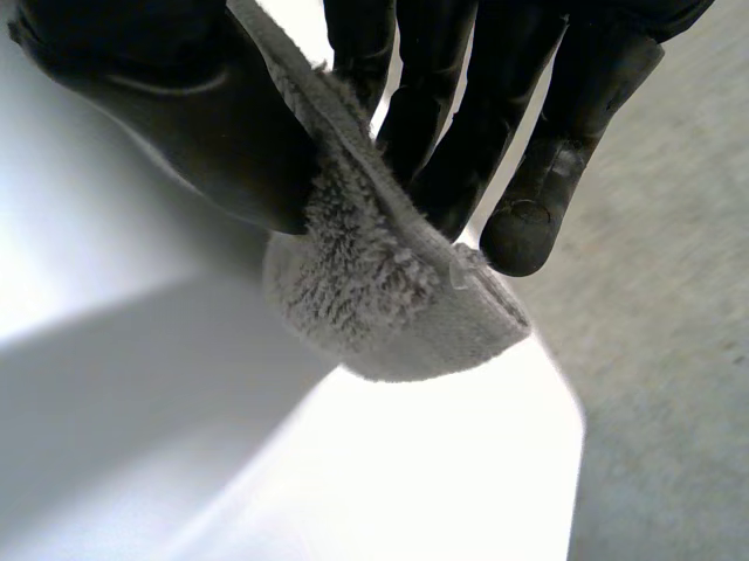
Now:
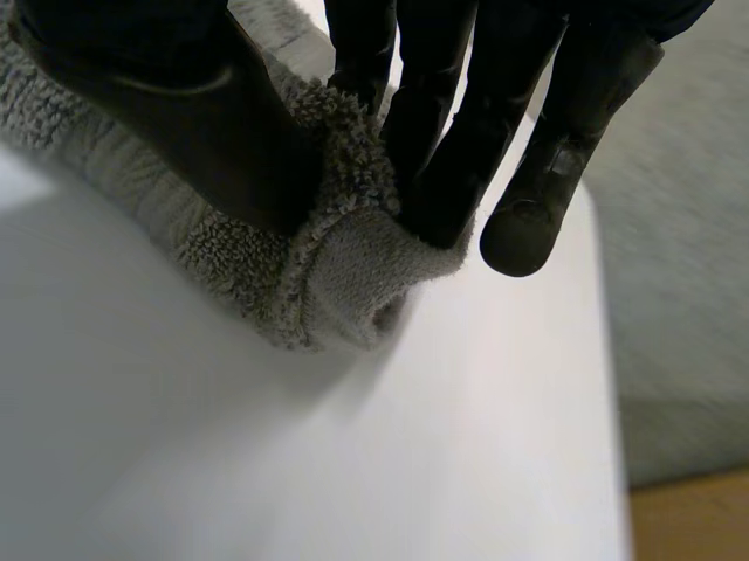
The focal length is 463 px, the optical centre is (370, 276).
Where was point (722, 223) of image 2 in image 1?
[710, 479]
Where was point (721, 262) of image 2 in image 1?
[708, 513]
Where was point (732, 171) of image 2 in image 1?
[719, 437]
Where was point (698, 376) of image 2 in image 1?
out of view
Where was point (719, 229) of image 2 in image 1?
[707, 483]
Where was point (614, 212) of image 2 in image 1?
[612, 441]
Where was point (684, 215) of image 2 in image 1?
[674, 462]
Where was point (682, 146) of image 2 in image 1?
[676, 404]
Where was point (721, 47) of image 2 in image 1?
[711, 338]
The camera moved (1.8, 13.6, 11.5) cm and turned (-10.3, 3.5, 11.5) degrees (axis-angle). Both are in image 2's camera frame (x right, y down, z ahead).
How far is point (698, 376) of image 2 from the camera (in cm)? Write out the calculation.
Match in image 1: out of view, so can't triangulate
Estimated depth: about 71.4 cm
